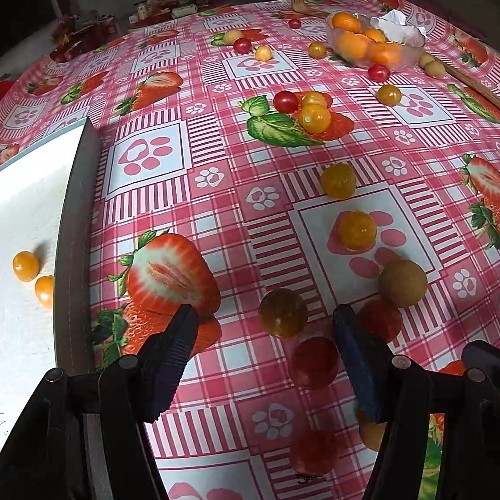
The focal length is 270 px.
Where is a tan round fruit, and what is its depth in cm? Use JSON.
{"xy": [402, 283], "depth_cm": 11.2}
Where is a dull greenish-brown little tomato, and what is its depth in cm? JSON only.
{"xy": [283, 312], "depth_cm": 11.3}
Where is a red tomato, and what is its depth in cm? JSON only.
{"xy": [315, 362], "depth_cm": 10.6}
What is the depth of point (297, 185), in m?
0.168
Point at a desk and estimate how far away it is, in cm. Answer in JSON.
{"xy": [415, 150], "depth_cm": 18.0}
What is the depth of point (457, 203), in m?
0.155
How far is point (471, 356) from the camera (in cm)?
8.7
